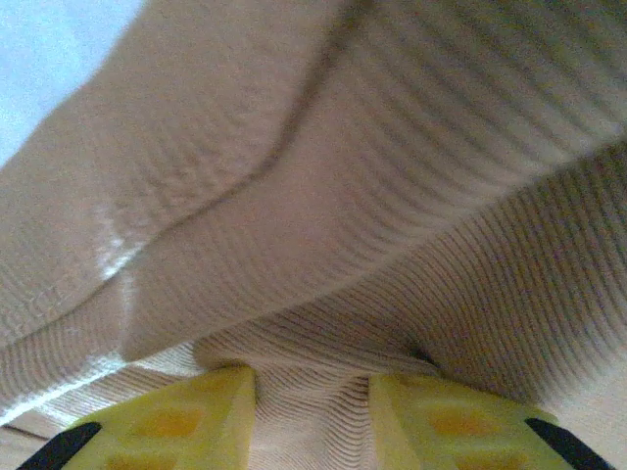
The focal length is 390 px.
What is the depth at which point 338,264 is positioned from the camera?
0.068 m

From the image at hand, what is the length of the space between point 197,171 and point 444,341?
0.059 m

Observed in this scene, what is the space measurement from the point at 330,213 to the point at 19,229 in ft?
0.200

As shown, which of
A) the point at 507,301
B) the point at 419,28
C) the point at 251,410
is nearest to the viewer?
the point at 419,28

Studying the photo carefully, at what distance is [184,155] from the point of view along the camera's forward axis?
62 millimetres

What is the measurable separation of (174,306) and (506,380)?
0.220ft

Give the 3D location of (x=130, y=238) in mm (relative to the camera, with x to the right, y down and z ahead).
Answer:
(-32, 0, 69)

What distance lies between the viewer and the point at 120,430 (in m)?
0.061

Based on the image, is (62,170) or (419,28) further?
(62,170)

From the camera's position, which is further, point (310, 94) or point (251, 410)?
point (251, 410)

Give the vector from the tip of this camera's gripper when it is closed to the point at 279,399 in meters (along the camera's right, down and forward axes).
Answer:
(-0.008, 0.006, 0.004)

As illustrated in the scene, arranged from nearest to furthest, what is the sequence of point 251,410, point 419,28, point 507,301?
point 419,28
point 507,301
point 251,410

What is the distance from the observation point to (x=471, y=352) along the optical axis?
0.077 meters

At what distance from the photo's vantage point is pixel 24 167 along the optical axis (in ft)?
0.226

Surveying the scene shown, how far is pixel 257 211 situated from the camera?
6.8cm

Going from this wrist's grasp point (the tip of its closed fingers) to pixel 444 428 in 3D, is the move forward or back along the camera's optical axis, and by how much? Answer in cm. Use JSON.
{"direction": "back", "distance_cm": 2.4}

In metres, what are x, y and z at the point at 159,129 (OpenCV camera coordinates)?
(-0.024, -0.017, 0.062)

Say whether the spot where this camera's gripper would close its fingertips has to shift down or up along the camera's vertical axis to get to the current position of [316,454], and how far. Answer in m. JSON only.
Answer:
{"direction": "down", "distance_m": 0.028}

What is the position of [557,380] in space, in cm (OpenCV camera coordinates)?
(4.7, 2.7, 7.1)

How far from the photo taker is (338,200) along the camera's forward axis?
0.063m

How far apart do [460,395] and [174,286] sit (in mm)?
58

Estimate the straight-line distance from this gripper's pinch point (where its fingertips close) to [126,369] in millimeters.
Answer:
46

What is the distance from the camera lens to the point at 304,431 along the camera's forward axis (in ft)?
0.346

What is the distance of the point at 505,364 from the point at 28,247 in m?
0.096

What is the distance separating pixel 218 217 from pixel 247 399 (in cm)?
4.2

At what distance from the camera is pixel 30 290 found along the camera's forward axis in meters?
0.078
